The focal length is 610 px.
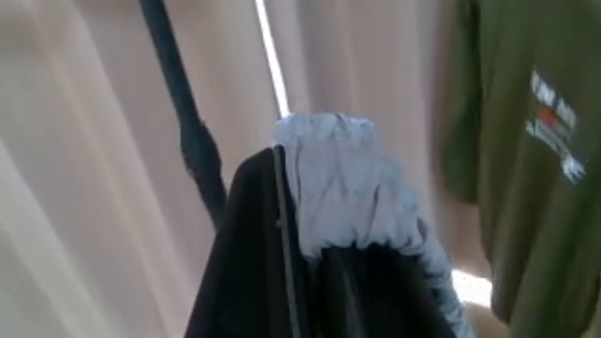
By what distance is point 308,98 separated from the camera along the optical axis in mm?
781

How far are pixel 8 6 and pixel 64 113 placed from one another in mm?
147

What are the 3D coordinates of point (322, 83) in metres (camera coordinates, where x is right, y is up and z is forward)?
(0.026, 0.107, 0.773)

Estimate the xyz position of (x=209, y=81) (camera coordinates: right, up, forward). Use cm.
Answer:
(-11.2, 10.7, 74.6)

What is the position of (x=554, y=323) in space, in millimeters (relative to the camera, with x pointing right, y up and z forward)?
(262, -161, 643)

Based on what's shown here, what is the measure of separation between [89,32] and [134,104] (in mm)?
107

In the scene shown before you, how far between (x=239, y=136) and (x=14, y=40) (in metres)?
0.299

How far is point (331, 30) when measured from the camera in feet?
2.398

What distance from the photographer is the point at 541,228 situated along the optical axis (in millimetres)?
594

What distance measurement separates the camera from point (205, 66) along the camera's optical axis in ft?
2.400

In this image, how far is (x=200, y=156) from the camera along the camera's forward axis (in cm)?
55.1

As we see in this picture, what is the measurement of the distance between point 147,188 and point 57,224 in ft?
0.491

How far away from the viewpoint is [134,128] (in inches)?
30.26

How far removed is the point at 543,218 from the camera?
58.9 cm

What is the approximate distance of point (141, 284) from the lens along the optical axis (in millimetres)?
971

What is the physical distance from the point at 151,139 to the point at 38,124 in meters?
0.141

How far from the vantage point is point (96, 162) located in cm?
79.1

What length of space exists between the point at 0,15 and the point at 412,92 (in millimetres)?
508
